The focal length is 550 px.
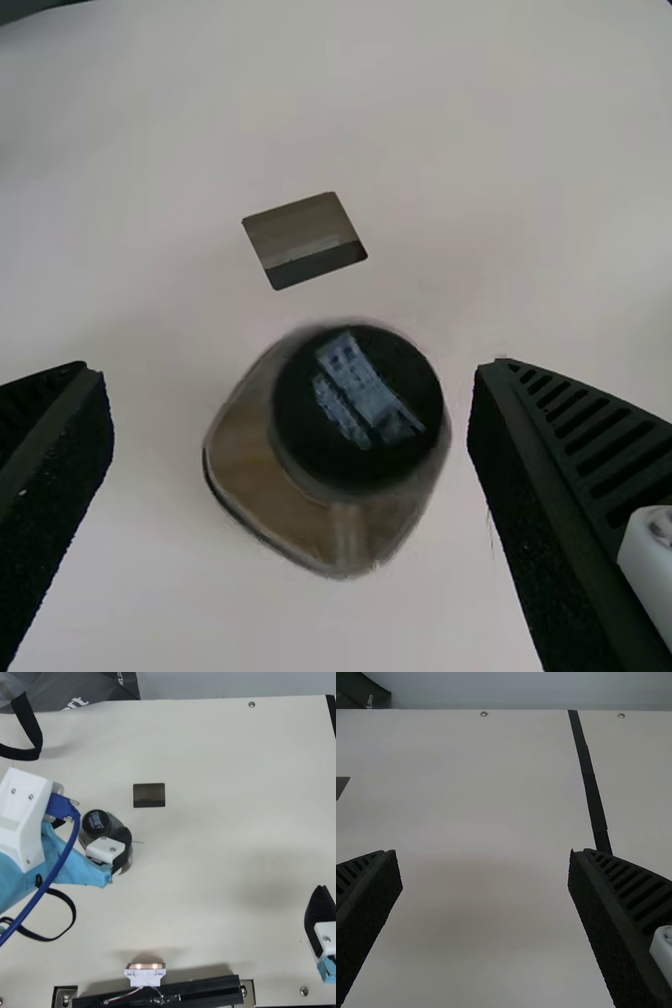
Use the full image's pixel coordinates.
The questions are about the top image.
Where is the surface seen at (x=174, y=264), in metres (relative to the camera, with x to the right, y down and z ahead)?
(-0.091, -0.041, 0.306)

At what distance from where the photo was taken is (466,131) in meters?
0.372

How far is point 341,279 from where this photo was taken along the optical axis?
318 mm

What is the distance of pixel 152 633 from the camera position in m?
0.241

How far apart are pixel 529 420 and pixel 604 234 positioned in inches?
11.99

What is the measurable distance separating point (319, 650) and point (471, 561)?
0.084 m

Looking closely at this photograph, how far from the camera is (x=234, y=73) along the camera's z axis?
361 millimetres

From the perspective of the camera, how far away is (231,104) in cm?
35.1

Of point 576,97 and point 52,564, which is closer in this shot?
point 52,564

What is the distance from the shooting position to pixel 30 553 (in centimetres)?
8.3

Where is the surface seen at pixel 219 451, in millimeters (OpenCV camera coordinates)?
(-33, 33, 155)

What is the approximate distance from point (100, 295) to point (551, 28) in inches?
15.32

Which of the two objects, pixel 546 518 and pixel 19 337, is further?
pixel 19 337

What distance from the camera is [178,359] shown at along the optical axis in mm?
287

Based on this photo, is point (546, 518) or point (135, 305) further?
point (135, 305)

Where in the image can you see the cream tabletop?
(552, 184)

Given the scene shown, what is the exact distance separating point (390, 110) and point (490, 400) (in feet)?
1.013

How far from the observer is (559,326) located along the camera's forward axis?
32.7 cm
